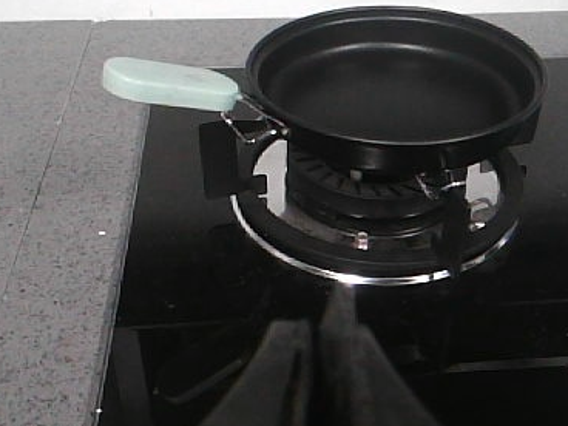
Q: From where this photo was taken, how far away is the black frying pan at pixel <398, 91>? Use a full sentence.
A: The black frying pan at pixel <398, 91> is at a depth of 18.2 inches.
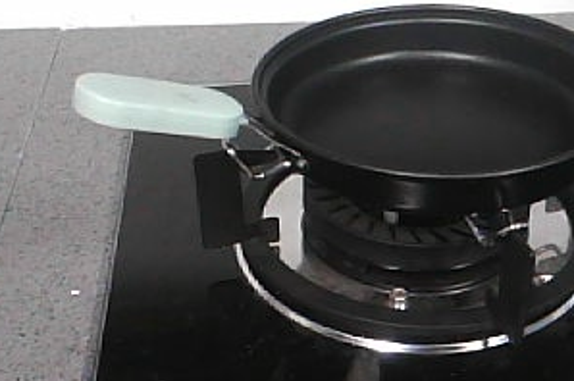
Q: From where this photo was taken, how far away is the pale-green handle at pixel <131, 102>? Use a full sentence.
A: The pale-green handle at pixel <131, 102> is at a depth of 13.5 inches.
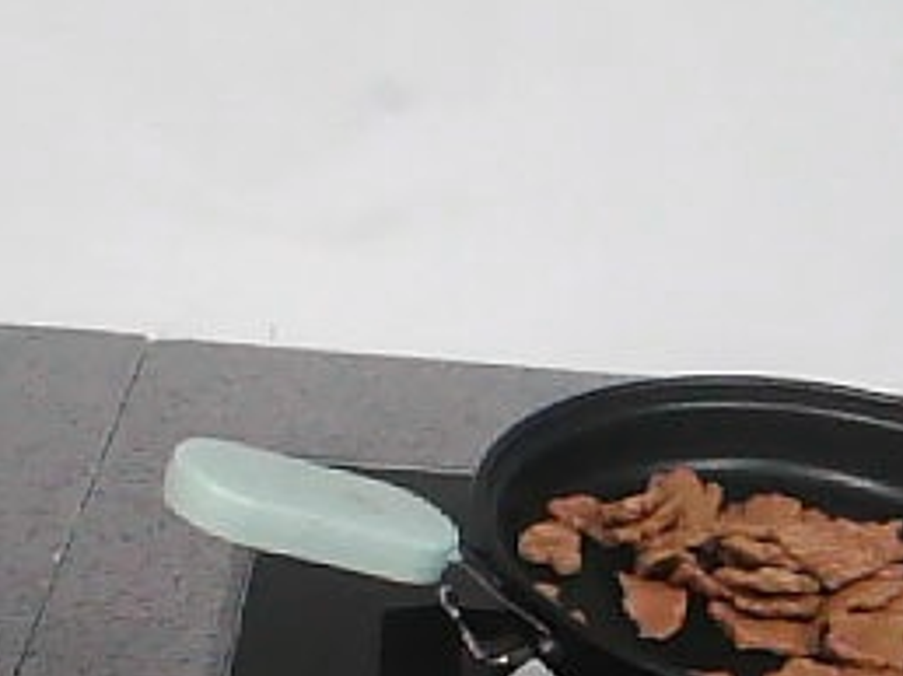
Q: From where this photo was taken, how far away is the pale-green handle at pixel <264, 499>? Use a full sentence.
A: The pale-green handle at pixel <264, 499> is at a depth of 13.4 inches.
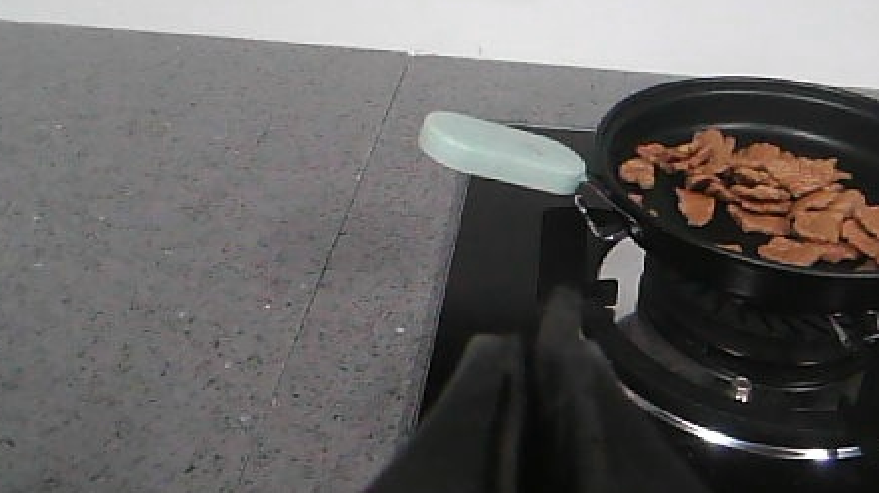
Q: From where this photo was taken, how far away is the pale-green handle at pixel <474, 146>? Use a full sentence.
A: The pale-green handle at pixel <474, 146> is at a depth of 13.5 inches.
